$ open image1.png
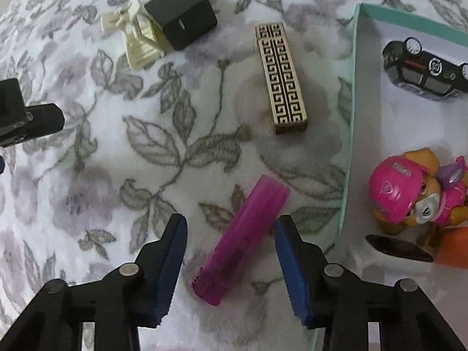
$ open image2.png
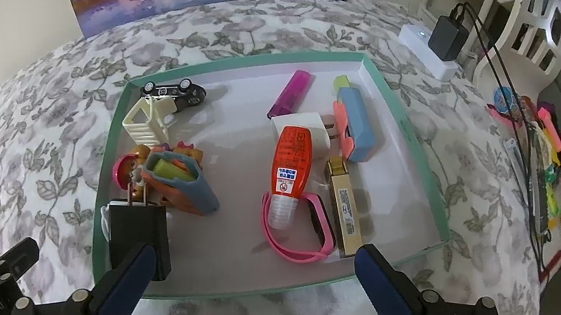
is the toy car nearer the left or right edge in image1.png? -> right
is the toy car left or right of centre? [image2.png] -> left
